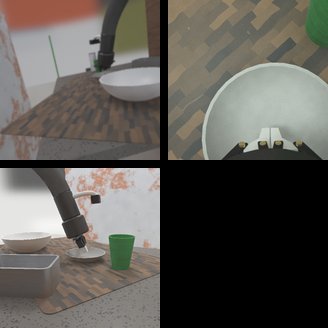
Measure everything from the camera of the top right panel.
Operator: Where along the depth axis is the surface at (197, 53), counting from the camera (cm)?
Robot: 18.5 centimeters
